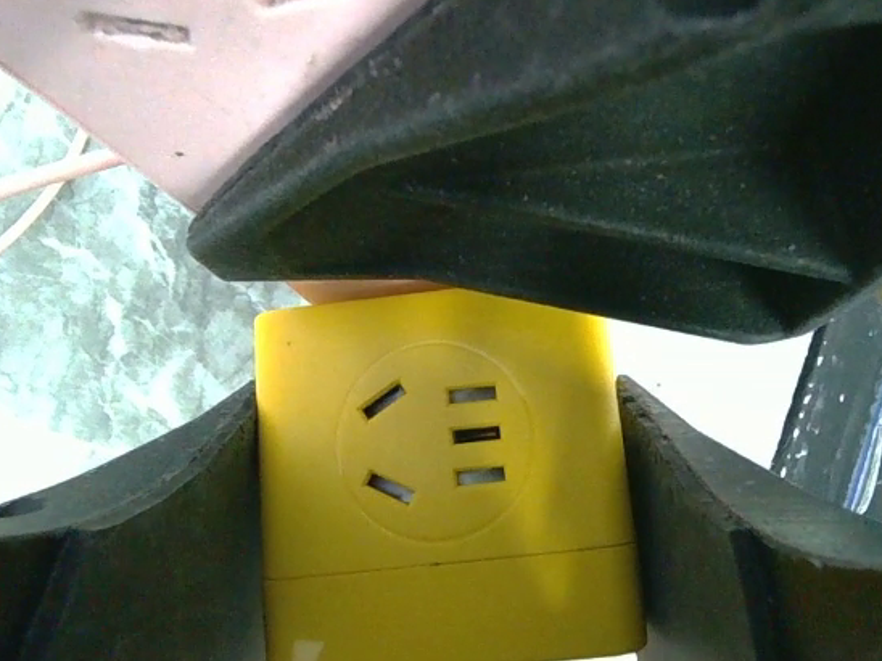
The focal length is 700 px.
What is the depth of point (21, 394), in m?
0.205
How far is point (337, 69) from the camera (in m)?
0.066
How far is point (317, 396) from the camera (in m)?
0.111
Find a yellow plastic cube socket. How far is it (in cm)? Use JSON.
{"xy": [449, 510], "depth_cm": 10.7}
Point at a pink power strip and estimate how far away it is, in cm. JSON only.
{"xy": [179, 23], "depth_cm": 5.8}
